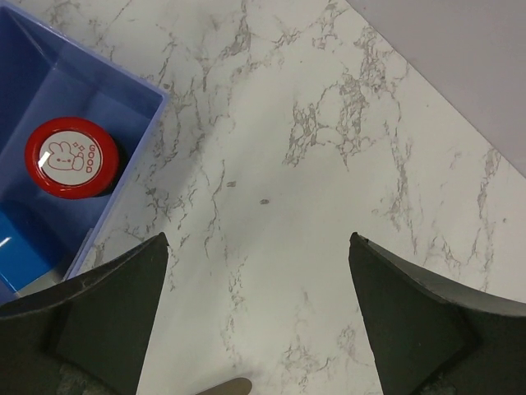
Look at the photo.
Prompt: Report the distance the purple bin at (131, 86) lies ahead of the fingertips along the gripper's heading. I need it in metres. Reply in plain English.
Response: The along-axis distance from the fingertips to the purple bin at (131, 86) works out to 0.065 metres.

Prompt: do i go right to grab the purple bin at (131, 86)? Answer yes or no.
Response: no

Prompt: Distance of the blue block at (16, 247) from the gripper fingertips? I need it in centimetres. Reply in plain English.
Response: The distance separating the blue block at (16, 247) from the fingertips is 12.1 centimetres.

